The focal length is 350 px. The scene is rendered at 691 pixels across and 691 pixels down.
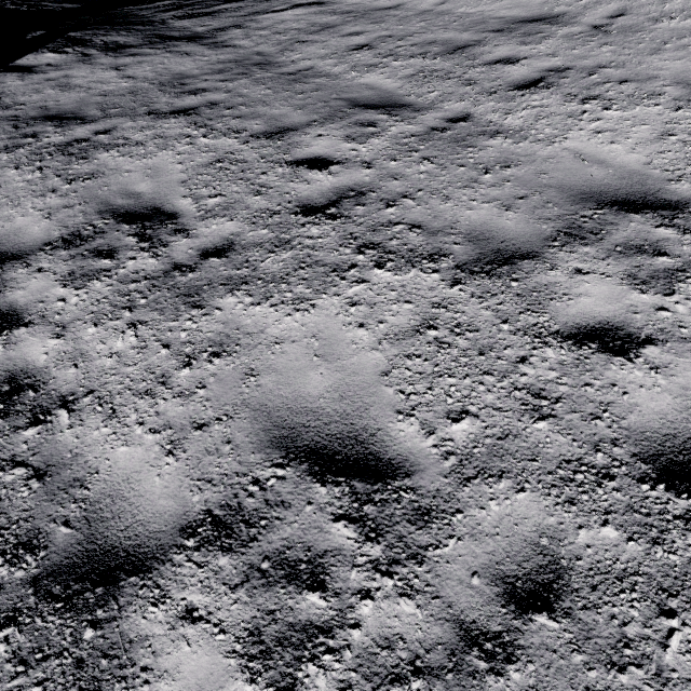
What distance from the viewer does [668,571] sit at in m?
2.01

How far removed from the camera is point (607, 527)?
85.1 inches

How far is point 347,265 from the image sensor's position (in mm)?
3637

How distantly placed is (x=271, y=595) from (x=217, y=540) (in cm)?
51

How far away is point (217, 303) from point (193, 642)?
2.67 metres

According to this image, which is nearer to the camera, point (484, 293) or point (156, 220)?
point (484, 293)

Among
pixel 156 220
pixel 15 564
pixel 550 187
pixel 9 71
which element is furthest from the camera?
pixel 9 71

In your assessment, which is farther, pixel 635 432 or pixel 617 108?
pixel 617 108

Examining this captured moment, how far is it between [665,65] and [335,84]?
16.9 feet

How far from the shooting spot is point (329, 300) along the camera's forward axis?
3385 mm

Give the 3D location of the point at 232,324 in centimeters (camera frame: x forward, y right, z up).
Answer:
(335, -109, 20)

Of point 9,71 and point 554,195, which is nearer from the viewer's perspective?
point 554,195

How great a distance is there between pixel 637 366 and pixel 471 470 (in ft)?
5.25

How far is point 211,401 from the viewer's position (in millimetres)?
2934

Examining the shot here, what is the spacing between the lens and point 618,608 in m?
1.95

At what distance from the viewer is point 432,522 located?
2.30m

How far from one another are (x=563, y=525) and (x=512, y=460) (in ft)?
1.51

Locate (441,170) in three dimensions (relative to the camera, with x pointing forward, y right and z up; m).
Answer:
(4.47, 1.24, 2.27)

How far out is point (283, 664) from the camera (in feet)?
6.55

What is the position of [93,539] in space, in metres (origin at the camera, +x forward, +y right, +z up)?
(2.45, -1.79, -1.37)

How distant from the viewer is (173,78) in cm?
761

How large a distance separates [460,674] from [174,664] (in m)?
1.65

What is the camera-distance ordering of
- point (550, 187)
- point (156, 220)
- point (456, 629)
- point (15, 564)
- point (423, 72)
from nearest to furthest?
point (456, 629), point (15, 564), point (550, 187), point (156, 220), point (423, 72)
